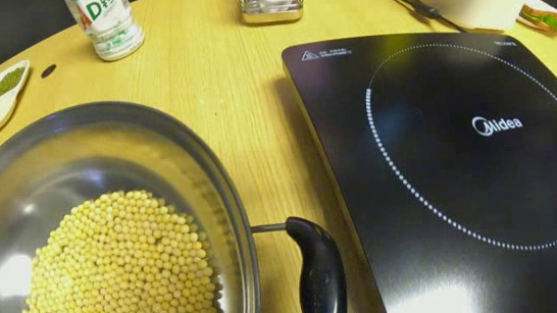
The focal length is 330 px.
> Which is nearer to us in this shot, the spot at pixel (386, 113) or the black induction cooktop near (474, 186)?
the black induction cooktop near (474, 186)
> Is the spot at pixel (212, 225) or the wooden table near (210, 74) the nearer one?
the spot at pixel (212, 225)
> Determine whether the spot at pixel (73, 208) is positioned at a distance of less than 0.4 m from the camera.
yes
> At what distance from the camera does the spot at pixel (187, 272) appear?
approximately 0.195 m
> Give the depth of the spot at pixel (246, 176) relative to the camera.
approximately 0.250 m
